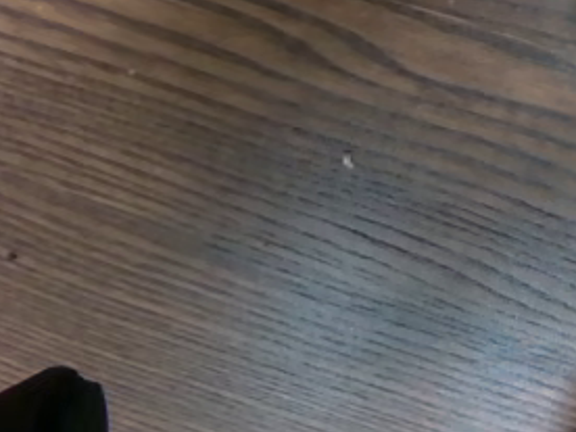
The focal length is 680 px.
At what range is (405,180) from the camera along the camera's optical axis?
16.1 cm

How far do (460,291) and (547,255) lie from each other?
0.080ft

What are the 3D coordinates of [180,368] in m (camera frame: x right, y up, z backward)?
(-0.030, -0.044, -0.208)

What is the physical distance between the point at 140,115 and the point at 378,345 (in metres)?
0.085

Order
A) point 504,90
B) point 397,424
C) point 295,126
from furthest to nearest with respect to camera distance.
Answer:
point 397,424, point 295,126, point 504,90

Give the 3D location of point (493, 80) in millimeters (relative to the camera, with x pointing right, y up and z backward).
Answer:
(45, 30, -144)

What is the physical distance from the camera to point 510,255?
16.0 cm

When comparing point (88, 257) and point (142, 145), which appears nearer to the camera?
point (142, 145)

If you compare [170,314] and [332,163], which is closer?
[332,163]

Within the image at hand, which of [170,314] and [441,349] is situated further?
[170,314]

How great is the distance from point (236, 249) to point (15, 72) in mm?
70

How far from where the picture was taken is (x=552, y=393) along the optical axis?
0.174 metres

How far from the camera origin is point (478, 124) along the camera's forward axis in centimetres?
14.9

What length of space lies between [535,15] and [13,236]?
0.152 metres

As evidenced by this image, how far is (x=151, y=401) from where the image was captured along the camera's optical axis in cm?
21.8

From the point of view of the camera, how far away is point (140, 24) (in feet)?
0.544

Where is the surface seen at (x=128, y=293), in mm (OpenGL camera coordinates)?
(-43, -21, -202)

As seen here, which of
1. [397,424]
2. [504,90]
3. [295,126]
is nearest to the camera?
[504,90]

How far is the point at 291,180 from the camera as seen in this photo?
17.1 centimetres

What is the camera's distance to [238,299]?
0.191 meters

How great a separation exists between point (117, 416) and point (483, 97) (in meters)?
0.150

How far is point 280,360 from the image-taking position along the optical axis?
196 millimetres

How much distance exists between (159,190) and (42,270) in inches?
1.87
